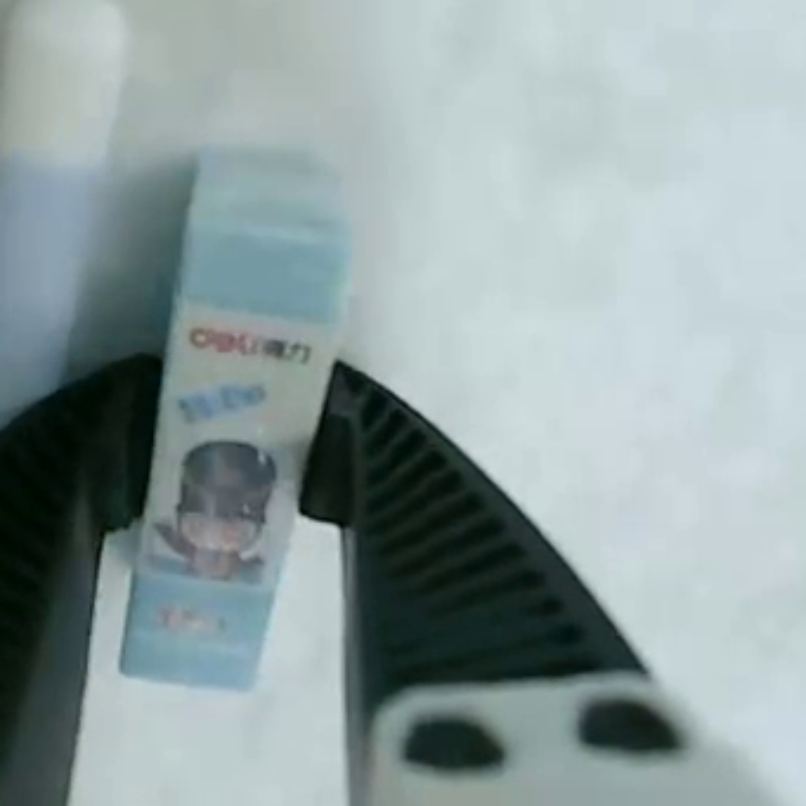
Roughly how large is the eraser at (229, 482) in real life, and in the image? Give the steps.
True span ≈ 6.6 cm
Opposite edges: (198, 683), (282, 153)
Span in the image = √((282 − 198)² + (683 − 153)²) = 537 px
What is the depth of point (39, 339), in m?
0.124
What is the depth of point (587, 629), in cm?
9.1
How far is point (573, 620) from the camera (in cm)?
9.2
